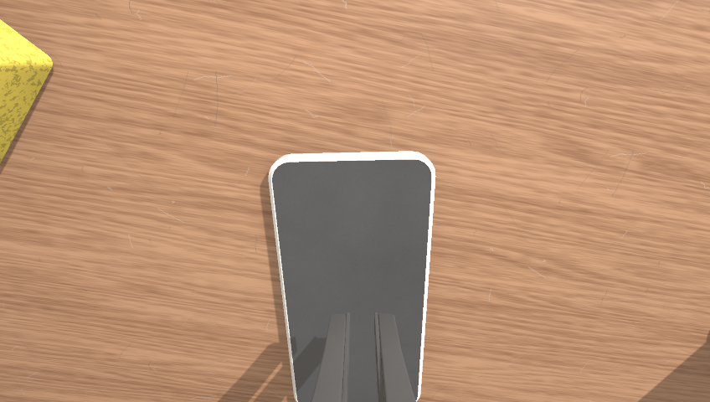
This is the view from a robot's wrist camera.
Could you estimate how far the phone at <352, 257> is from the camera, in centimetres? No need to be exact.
Approx. 16 centimetres.
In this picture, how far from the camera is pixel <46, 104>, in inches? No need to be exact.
Approx. 5 inches.
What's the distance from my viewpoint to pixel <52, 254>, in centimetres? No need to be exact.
Approx. 16 centimetres.
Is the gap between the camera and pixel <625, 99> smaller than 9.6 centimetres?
Nope.
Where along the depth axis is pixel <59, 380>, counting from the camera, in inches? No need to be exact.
Approx. 8 inches.
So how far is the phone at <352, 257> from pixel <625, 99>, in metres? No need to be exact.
Approx. 0.13 metres.
